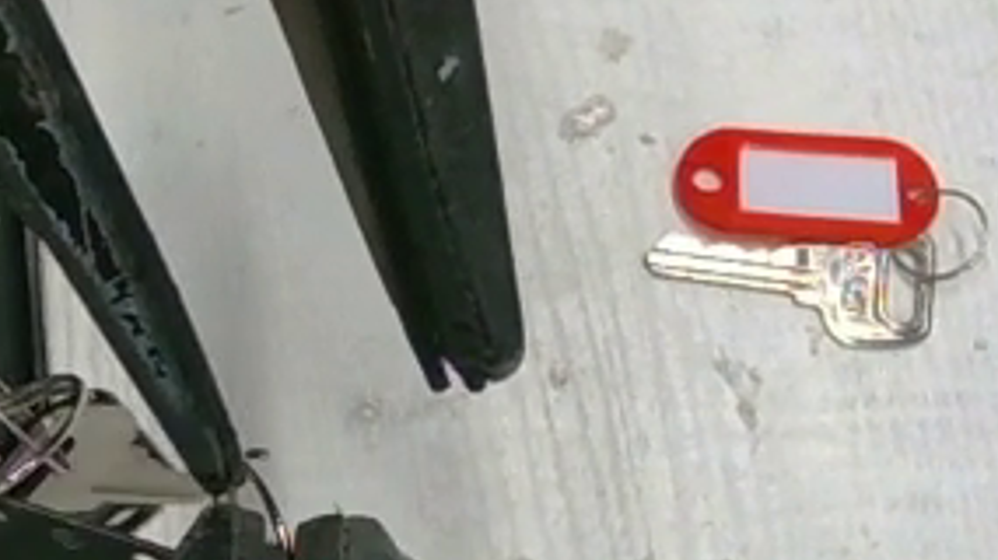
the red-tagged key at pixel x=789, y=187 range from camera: 28.8 cm.
